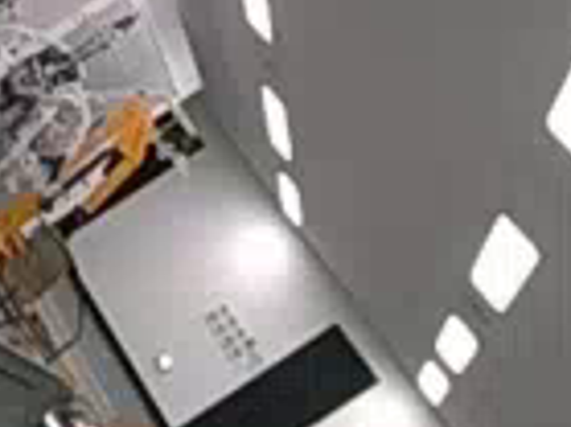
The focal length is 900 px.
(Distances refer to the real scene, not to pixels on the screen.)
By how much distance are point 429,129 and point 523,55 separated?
139.9 centimetres

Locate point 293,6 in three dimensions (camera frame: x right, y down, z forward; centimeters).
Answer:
(4.0, -131.7, 573.1)

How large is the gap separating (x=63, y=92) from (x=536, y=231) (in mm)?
2447

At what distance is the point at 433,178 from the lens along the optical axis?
18.393 ft

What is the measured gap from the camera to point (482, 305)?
250.92 inches

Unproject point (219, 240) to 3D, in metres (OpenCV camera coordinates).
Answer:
(-0.663, 0.255, 8.787)

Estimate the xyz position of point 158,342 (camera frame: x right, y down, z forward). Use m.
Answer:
(-1.238, 1.239, 8.652)

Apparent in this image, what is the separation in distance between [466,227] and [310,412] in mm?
3875

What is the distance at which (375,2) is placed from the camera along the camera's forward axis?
4641 millimetres

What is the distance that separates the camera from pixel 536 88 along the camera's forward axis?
3.870 metres

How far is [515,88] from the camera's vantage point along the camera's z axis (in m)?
4.027

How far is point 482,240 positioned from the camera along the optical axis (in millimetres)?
5565

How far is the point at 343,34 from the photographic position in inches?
211.22

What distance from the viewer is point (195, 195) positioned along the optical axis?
8.767 m

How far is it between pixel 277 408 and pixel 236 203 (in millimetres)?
1992

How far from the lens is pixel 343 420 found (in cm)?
910.2

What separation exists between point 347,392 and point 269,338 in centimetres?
90.8
